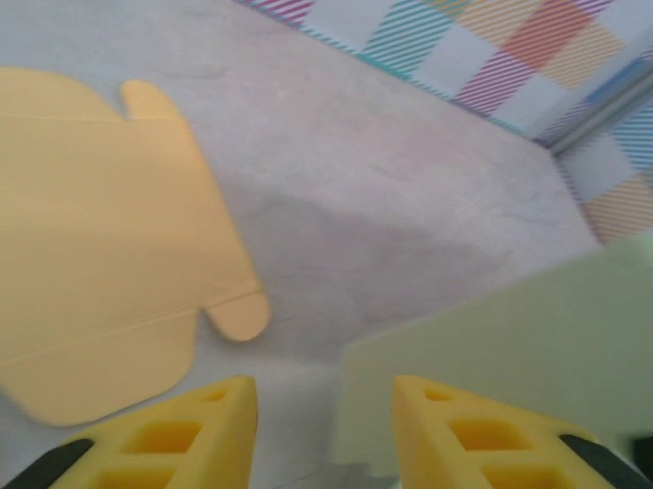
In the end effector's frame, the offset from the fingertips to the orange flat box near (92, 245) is 125 mm to the left, 23 mm down and 128 mm forward.
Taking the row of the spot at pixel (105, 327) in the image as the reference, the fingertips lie below it.
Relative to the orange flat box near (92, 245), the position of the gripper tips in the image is lower.
